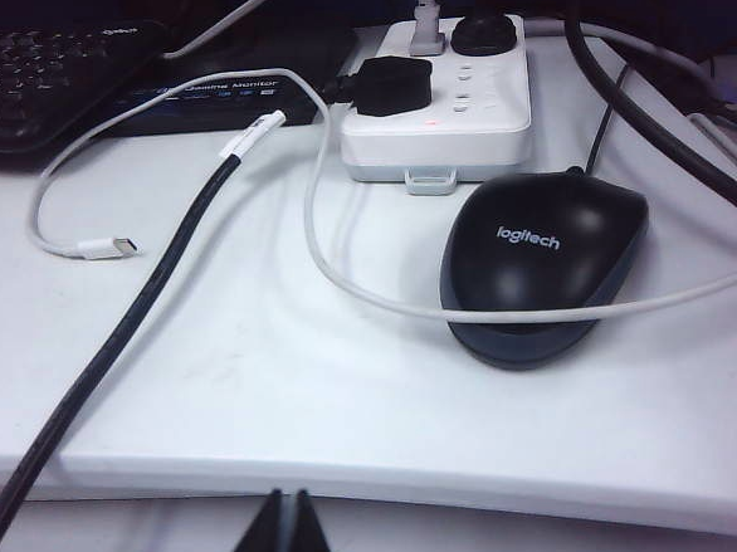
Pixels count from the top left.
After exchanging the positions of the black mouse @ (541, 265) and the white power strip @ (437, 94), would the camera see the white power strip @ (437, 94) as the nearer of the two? yes
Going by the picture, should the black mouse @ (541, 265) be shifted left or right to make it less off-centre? left
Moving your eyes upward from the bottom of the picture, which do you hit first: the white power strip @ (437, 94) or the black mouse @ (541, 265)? the black mouse
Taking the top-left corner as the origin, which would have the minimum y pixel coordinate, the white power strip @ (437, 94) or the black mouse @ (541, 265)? the white power strip
